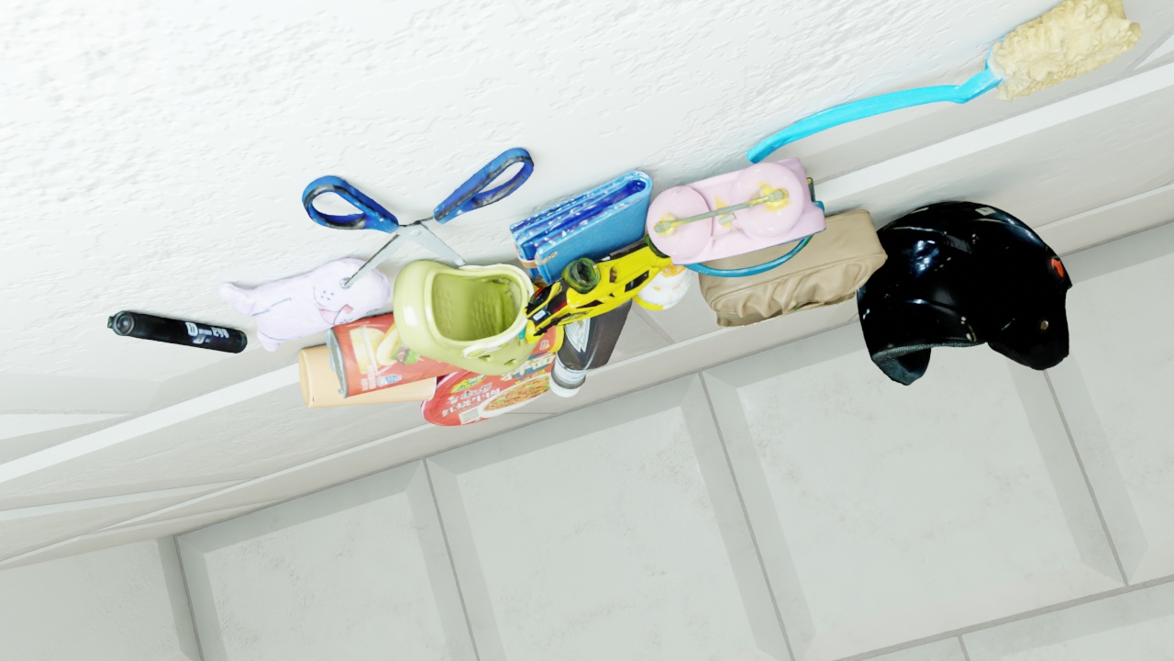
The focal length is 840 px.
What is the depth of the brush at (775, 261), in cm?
73.4
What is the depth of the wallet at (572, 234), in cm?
64.0
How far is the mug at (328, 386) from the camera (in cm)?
84.5
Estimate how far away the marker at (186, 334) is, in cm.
62.2
